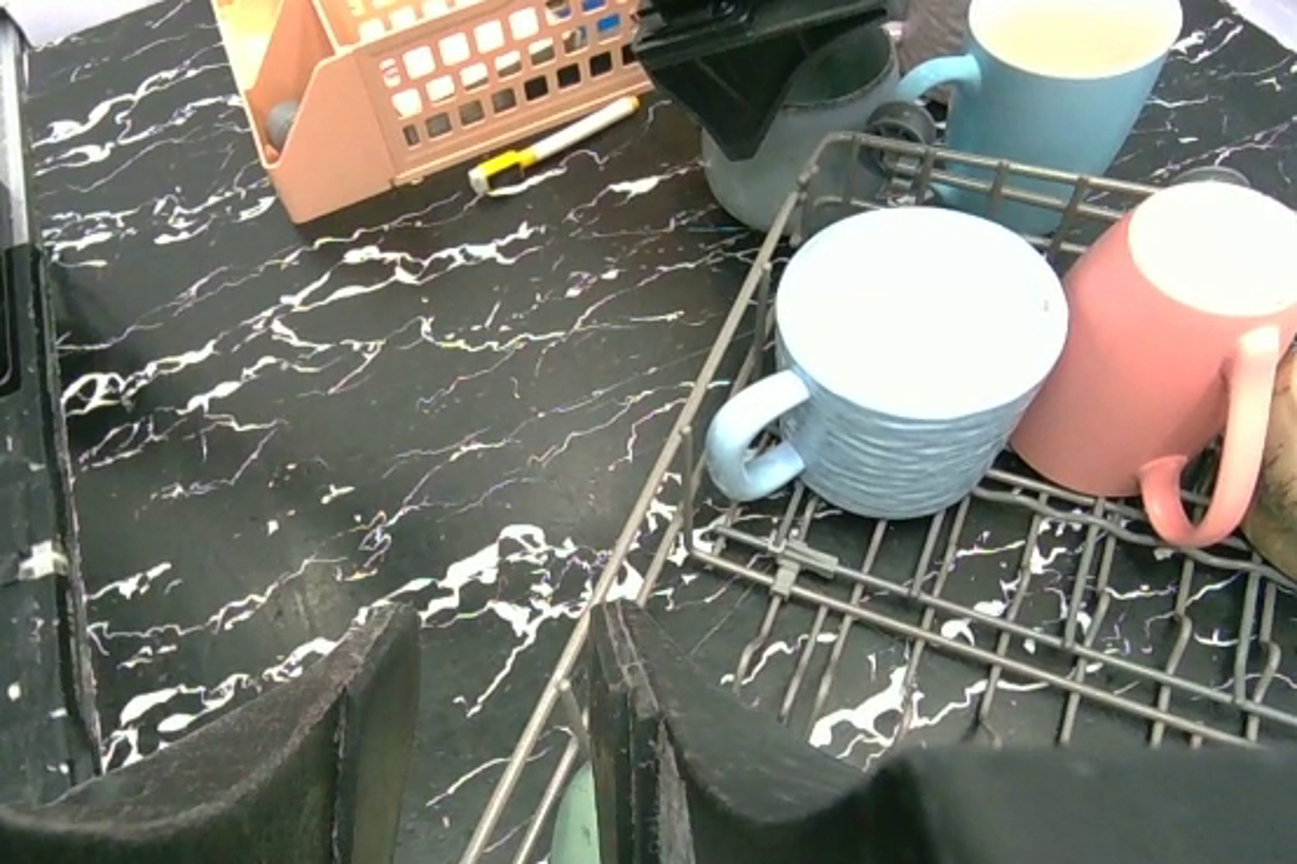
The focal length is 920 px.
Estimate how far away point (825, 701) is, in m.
0.36
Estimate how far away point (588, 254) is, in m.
0.50
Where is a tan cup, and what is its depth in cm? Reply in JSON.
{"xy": [1267, 523], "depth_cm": 33.1}
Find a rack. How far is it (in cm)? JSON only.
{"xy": [1024, 616], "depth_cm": 36.6}
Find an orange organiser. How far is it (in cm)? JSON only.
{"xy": [420, 59], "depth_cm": 50.1}
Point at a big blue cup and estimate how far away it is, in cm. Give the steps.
Location: (1054, 73)
Edges: (967, 19), (1140, 106)
Size in the image = √((1140 - 967)² + (106 - 19)²) = 194 px
Real size ≈ 8.1 cm
Distance from the camera = focal length × real size / size in the image = 920 × 8.1 / 194 = 38.4 cm
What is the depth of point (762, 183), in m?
0.44
